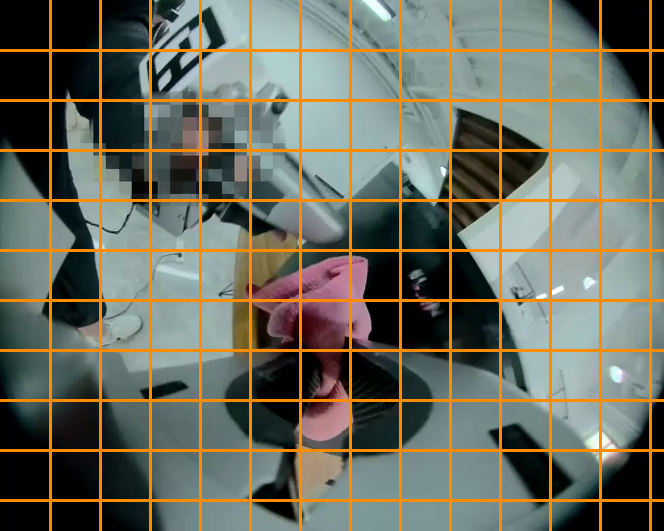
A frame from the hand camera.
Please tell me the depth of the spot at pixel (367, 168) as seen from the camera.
Around 3165 mm.
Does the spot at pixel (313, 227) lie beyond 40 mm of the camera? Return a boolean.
True
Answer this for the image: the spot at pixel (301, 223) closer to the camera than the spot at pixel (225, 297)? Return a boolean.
True
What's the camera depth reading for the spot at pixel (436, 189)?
About 3781 mm from the camera.
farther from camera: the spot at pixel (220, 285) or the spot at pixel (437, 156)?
The spot at pixel (437, 156) lies farther out.
